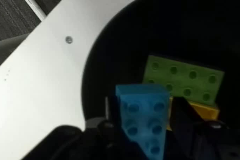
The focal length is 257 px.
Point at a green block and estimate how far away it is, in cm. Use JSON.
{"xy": [185, 78], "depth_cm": 22.3}
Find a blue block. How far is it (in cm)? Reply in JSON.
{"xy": [144, 112], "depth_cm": 16.3}
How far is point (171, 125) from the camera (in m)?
0.171
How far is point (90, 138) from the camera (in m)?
0.123
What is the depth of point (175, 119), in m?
0.162
